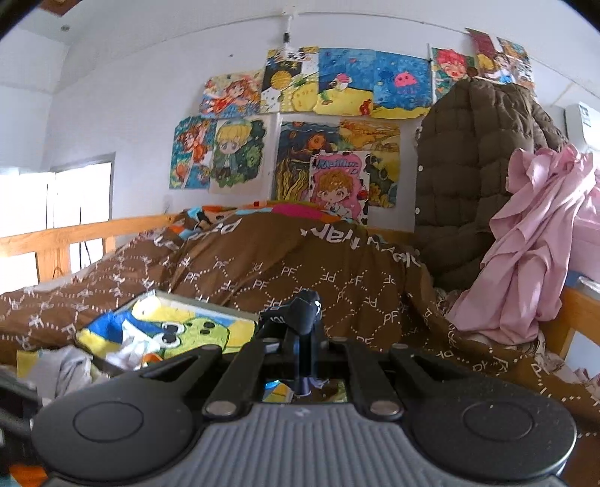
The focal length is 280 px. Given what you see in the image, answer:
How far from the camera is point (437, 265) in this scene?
2.309 ft

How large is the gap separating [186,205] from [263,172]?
1.414 ft

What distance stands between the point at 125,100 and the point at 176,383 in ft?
6.274

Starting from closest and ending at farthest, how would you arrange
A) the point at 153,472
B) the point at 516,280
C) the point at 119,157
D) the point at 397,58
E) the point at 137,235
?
the point at 153,472 → the point at 516,280 → the point at 137,235 → the point at 397,58 → the point at 119,157

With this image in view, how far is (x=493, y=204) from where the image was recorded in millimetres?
522

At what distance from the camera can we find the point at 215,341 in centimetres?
48.3

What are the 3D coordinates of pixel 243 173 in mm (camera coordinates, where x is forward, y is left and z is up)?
(1199, 271, 396)

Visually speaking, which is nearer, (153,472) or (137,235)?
(153,472)

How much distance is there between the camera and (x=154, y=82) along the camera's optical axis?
3.954 ft

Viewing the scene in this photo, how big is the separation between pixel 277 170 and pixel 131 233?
658 millimetres

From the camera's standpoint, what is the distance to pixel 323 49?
1028 mm

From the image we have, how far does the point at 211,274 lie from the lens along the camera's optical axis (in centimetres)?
64.5

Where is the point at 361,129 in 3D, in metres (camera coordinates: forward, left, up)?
(1.072, -0.246, 0.557)

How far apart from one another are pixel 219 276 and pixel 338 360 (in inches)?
23.15

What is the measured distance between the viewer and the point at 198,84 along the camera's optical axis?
116.2 centimetres

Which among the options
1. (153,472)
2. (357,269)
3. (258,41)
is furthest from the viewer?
(258,41)

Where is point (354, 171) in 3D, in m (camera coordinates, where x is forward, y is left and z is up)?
(1.103, -0.213, 0.369)

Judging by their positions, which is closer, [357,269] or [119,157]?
[357,269]

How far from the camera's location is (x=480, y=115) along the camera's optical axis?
568 mm

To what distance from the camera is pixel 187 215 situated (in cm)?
105.8

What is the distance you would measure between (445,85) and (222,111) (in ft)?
3.458

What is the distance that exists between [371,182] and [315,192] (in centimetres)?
24.0

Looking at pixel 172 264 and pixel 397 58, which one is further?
pixel 397 58
